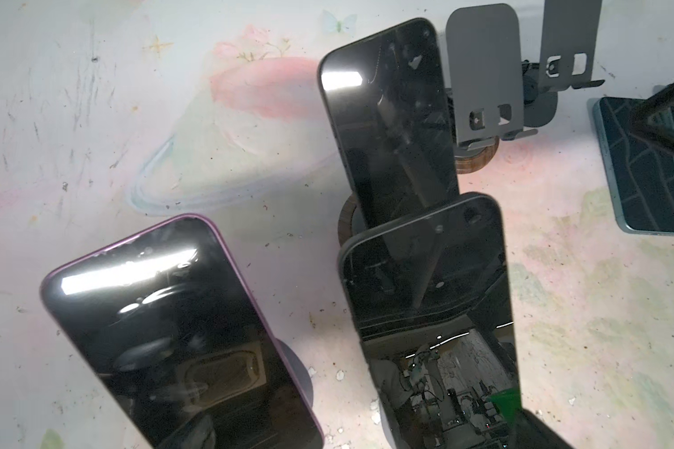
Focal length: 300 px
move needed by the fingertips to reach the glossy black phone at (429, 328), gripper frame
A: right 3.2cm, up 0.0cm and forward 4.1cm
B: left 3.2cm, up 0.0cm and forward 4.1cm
A
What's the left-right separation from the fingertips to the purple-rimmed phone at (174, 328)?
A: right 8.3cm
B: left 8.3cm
B
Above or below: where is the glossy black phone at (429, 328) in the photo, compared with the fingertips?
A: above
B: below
A
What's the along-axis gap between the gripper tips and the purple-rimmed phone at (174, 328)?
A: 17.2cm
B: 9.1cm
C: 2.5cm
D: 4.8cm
D
